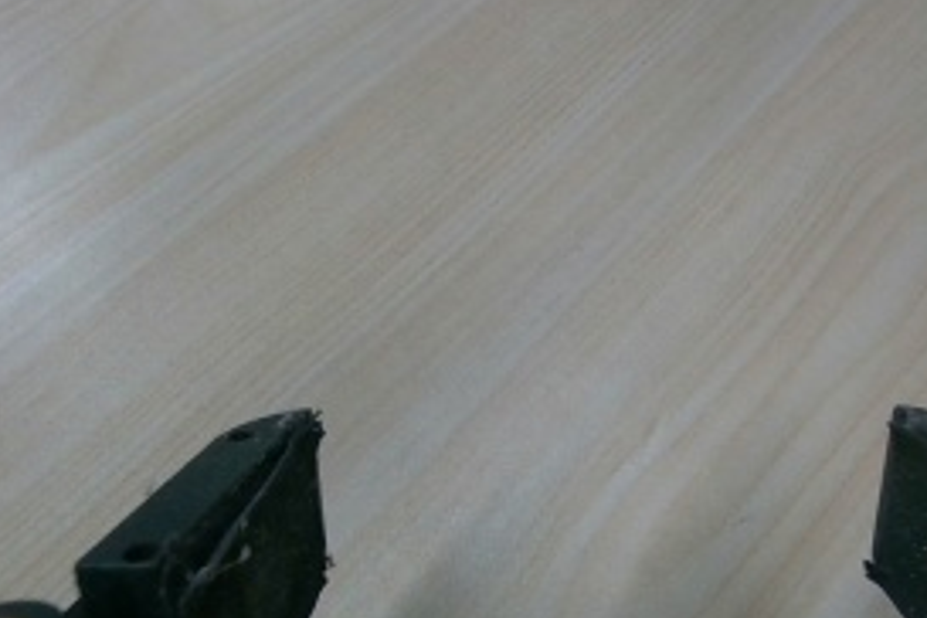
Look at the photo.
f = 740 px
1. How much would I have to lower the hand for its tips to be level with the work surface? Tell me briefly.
The tips are 0.021 metres up.
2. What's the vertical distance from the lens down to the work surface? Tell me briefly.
It's 0.125 metres up.
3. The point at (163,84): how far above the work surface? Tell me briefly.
It's 0.000 metres up.
